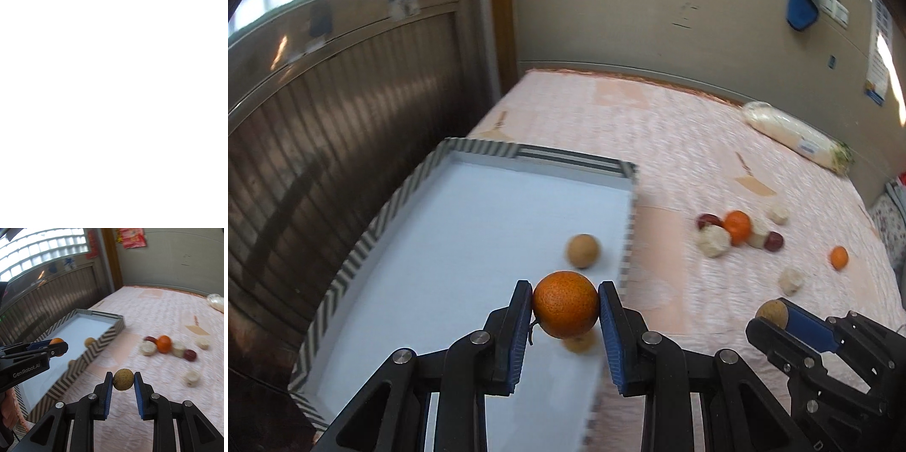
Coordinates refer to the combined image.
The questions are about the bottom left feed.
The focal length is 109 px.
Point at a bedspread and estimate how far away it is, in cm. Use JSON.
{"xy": [155, 310], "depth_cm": 33.4}
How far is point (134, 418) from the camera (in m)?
0.134
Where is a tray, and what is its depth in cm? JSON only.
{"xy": [102, 344], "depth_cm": 23.5}
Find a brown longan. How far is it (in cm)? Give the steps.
Position in the image: (123, 380)
Endpoints: (123, 368), (123, 390)
Size in the image = 390 - 368 = 22 px
True size ≈ 2.4 cm
Depth = focal length · true size / size in the image = 109 · 2.4 / 22 = 11.9 cm
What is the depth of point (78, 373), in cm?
19.9
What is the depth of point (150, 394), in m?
0.082
